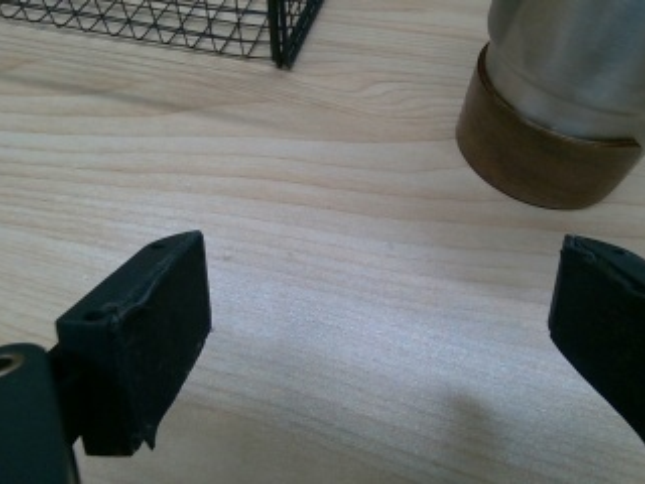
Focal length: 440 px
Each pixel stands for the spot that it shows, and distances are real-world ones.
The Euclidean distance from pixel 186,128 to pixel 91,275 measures 2.7 in.
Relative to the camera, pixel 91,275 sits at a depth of 5.4 in.
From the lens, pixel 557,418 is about 4.5 in away.
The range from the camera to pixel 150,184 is 6.3 in.
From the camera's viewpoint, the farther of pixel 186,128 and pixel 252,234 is pixel 186,128.
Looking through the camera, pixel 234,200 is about 6.1 in away.
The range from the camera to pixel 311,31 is 8.5 in.
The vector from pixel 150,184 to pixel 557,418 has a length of 5.9 in.
